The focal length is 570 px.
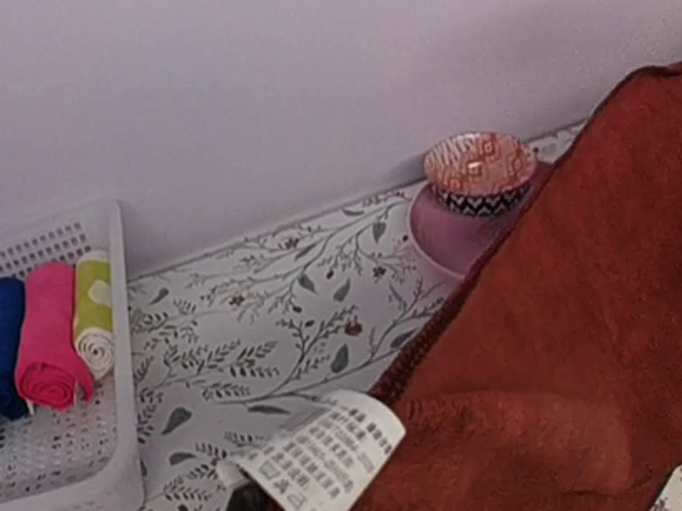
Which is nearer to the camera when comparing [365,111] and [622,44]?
[365,111]

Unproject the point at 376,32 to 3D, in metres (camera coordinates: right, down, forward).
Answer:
(0.040, -0.227, 0.553)

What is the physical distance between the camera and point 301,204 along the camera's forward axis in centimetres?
64.9

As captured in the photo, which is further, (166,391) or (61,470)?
(166,391)

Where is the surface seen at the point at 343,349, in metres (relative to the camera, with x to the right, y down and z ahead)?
(0.003, 0.082, 0.490)

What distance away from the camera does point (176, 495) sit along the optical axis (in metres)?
0.40

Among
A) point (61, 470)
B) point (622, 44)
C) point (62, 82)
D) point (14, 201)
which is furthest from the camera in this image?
point (622, 44)

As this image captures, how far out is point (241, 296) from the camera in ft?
1.84

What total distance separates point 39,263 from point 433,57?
1.587ft

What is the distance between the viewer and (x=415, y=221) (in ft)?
1.86

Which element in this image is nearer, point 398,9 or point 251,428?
point 251,428

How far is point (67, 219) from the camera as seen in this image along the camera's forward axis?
1.792 ft

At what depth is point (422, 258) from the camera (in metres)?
0.56

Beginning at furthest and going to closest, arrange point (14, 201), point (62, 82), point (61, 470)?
point (14, 201) > point (62, 82) > point (61, 470)

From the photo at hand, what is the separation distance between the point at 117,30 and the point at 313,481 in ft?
1.64

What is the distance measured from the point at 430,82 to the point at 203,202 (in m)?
0.28

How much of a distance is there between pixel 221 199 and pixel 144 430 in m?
0.27

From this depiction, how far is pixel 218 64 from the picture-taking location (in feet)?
1.71

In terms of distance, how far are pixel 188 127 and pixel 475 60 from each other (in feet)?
1.07

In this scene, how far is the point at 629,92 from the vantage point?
387 millimetres

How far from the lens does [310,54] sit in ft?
1.79

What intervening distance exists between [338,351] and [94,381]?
0.728 feet

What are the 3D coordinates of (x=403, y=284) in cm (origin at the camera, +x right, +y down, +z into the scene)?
(5.9, 2.8, 53.4)
